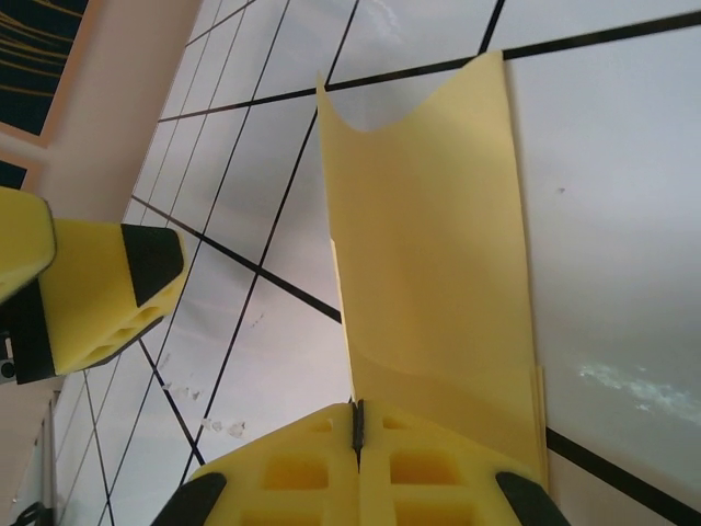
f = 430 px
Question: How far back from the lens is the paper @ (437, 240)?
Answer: Looking through the camera, the paper @ (437, 240) is about 134 millimeters away.

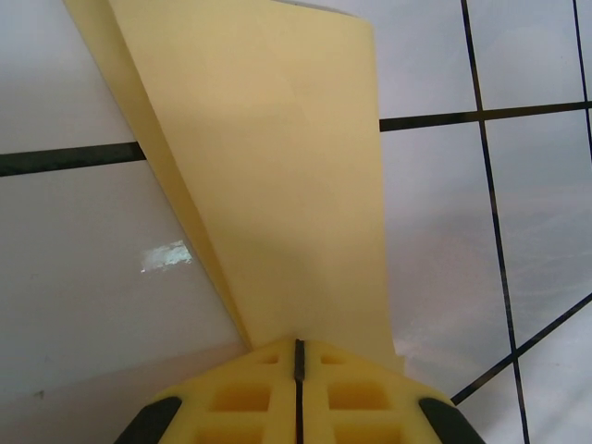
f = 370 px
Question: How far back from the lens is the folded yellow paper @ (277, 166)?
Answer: Looking through the camera, the folded yellow paper @ (277, 166) is about 92 millimeters away.

